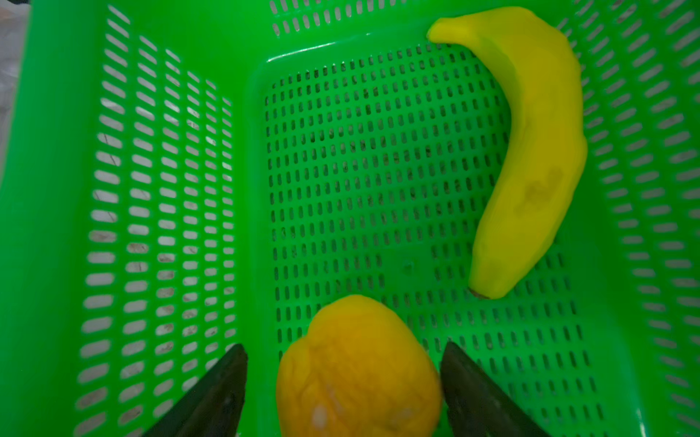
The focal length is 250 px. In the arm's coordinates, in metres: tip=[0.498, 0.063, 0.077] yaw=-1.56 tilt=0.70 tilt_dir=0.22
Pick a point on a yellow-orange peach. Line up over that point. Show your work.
Yellow-orange peach: pixel (356, 371)
Going straight down, the gripper lands at: (341, 355)
Error right in the picture ≈ 0.008 m
Error up in the picture ≈ 0.001 m
Picture right, in the arm's axes = (cos(yaw), sin(yaw)) = (cos(-1.56), sin(-1.56)) = (0.011, -1.000)
Picture up, in the arm's axes = (-sin(yaw), cos(yaw)) = (1.000, 0.011)
Move = error right × picture right + error up × picture up = 0.008 × (0.011, -1.000) + 0.001 × (1.000, 0.011) = (0.001, -0.008) m
Target = tip + move = (0.498, 0.063) + (0.001, -0.008) = (0.499, 0.055) m
Distance to move = √(0.001² + (-0.008)²) = 0.008 m
Lined up already (within 0.02 m)? 0.008 < 0.02, so yes
